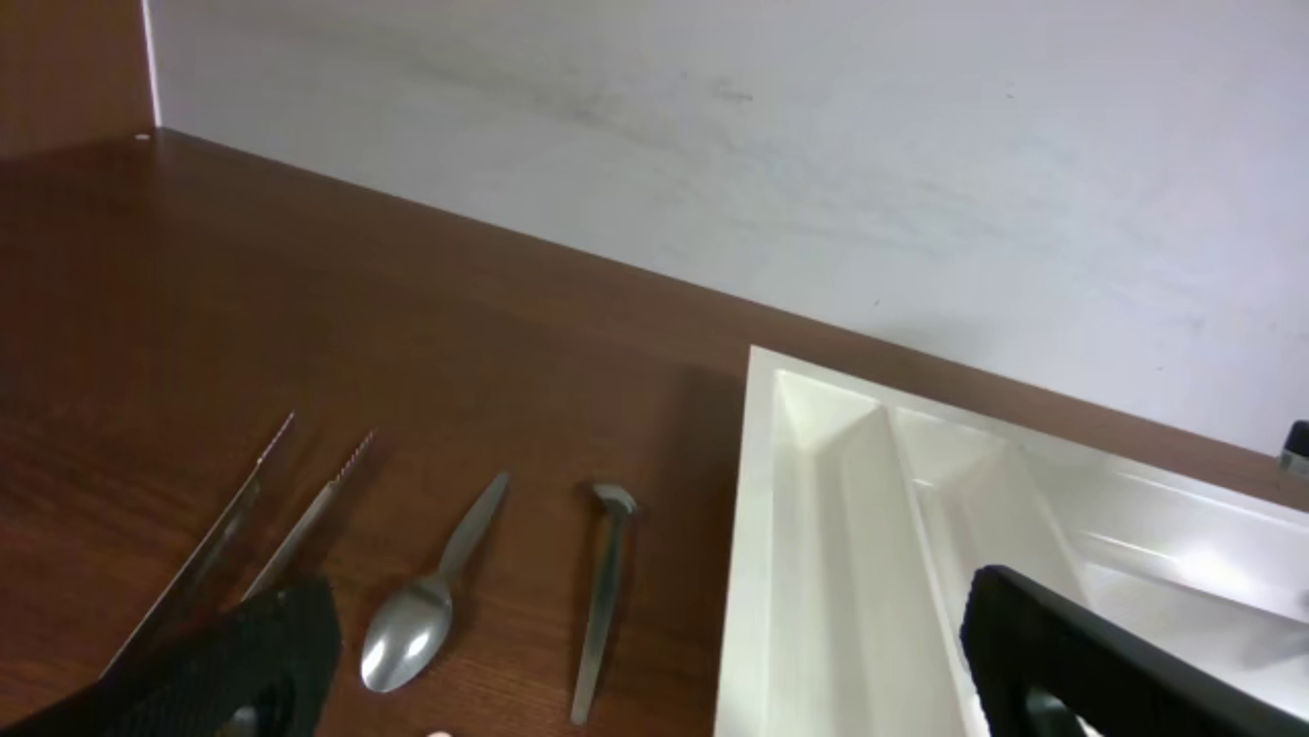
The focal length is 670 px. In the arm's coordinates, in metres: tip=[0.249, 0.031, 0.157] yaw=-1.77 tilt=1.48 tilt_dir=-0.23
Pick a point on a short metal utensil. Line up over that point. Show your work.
Short metal utensil: at (620, 504)
Where the gripper would land: below the picture
Offset right in the picture ≈ 0.024 m
Offset up in the picture ≈ 0.199 m
Picture right, in the arm's axes = (cos(yaw), sin(yaw)) = (cos(-1.77), sin(-1.77)) = (-0.198, -0.980)
Picture up, in the arm's axes = (-sin(yaw), cos(yaw)) = (0.980, -0.198)
Move = offset right * picture right + offset up * picture up = 0.024 * (-0.198, -0.980) + 0.199 * (0.980, -0.198) = (0.190, -0.063) m
Goal = tip + move = (0.249, 0.031) + (0.190, -0.063) = (0.439, -0.032) m
Length of the move = sqrt(0.190^2 + (-0.063)^2) = 0.200 m
Lined up before moving (within 0.02 m)? 0.200 >= 0.02, so no
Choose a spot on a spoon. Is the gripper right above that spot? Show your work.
Spoon: at (416, 615)
Where the gripper would land: below the picture
Offset right in the picture ≈ -0.055 m
Offset up in the picture ≈ 0.106 m
Picture right, in the arm's axes = (cos(yaw), sin(yaw)) = (cos(-1.77), sin(-1.77)) = (-0.198, -0.980)
Picture up, in the arm's axes = (-sin(yaw), cos(yaw)) = (0.980, -0.198)
Move = offset right * picture right + offset up * picture up = -0.055 * (-0.198, -0.980) + 0.106 * (0.980, -0.198) = (0.115, 0.033) m
Goal = tip + move = (0.249, 0.031) + (0.115, 0.033) = (0.364, 0.064) m
Length of the move = sqrt(0.115^2 + 0.033^2) = 0.120 m
Lined up (within 0.02 m)? 0.120 >= 0.02, so no
